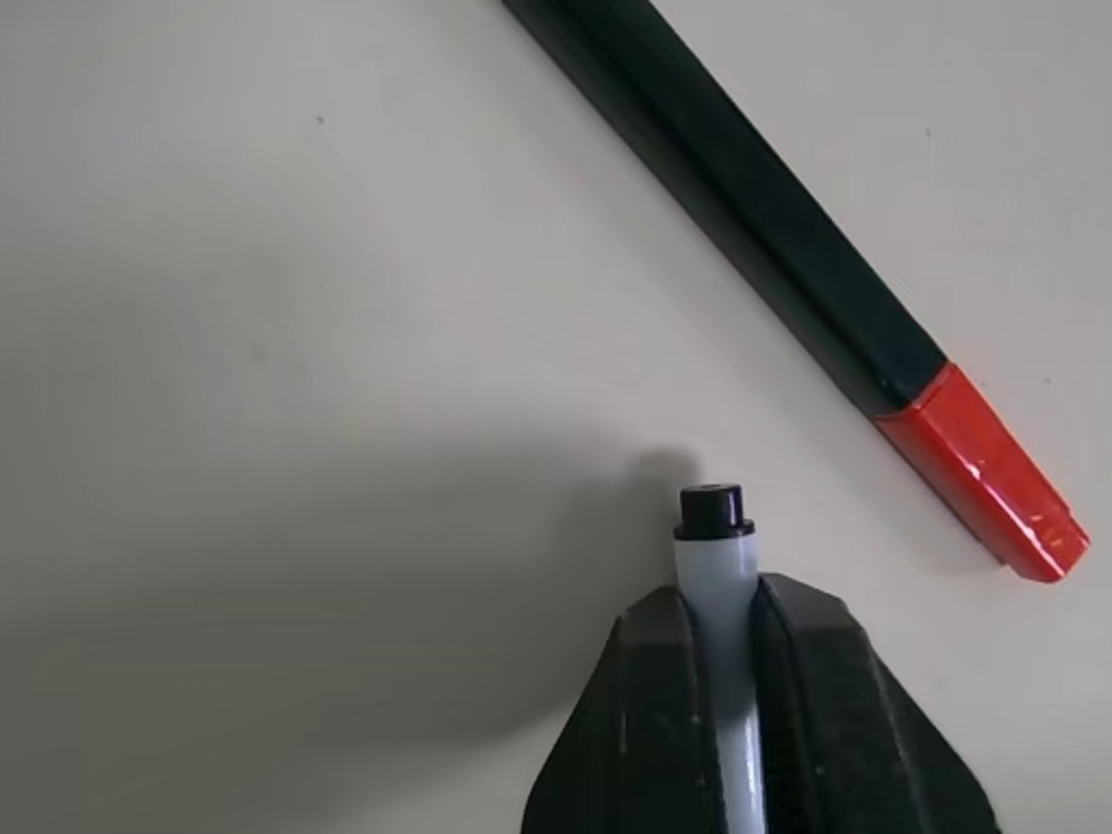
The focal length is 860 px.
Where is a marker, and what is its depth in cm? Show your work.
Position in the image: (620, 46)
Edge pixels: (767, 301), (842, 235)
Span in the image = sqrt((842 - 767)^2 + (301 - 235)^2) = 100 px
Actual span: about 1.1 cm
Distance from the camera = focal length * actual span / span in the image = 860 * 1.1 / 100 = 9.5 cm
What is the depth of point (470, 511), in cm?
9.9
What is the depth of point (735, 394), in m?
0.11
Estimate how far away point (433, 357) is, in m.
0.10
